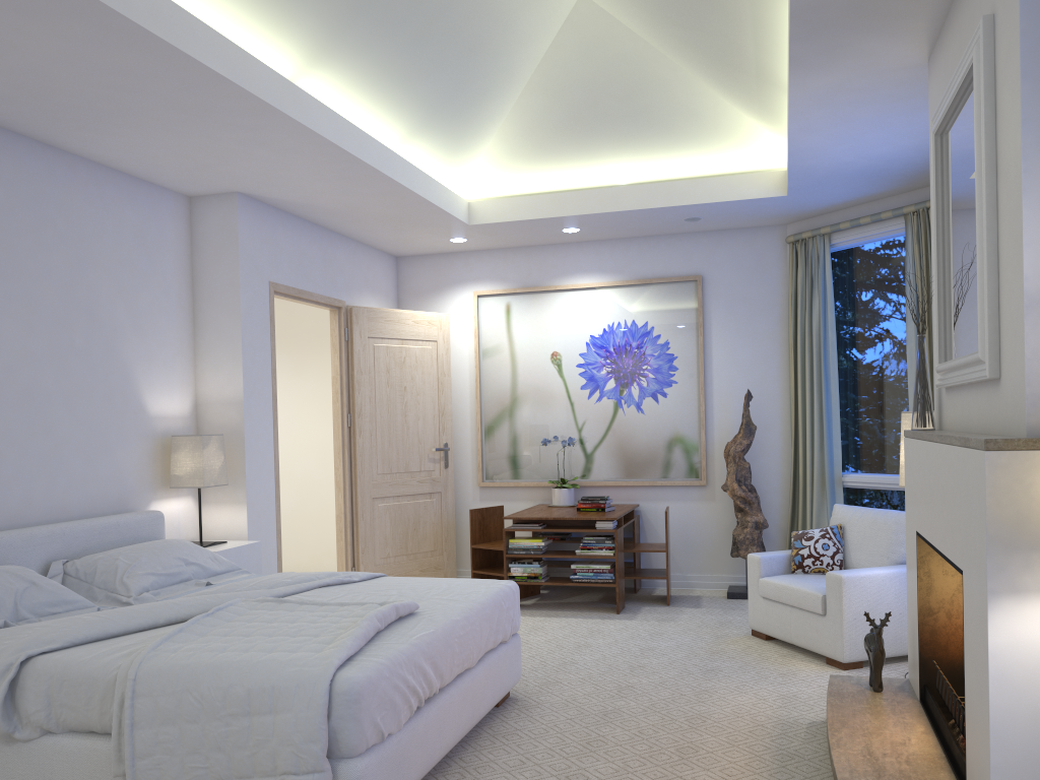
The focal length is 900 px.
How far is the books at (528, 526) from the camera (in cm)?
581.6
